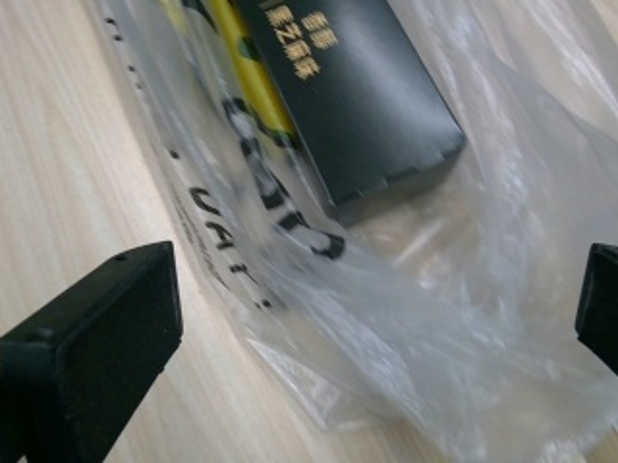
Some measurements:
Q1. Give the depth of pixel [45, 53] relative to the camera.
A1. 227 millimetres

Q2. How far back from the lens is pixel [512, 325]?
A2. 169 millimetres

Q3. Which is further off, pixel [603, 411] or pixel [89, 203]?
A3. pixel [89, 203]

